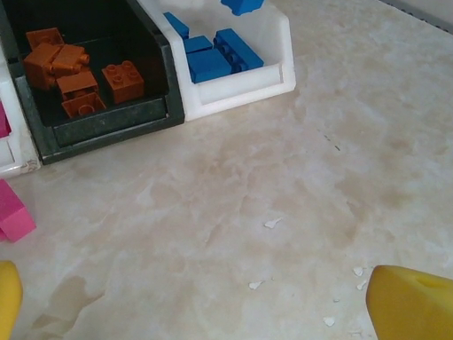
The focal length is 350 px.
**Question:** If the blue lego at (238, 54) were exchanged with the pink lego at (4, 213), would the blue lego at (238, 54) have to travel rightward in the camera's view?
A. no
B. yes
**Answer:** A

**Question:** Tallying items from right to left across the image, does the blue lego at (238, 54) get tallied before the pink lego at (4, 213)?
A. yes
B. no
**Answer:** A

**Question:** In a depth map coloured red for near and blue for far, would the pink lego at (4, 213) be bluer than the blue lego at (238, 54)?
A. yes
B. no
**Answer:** B

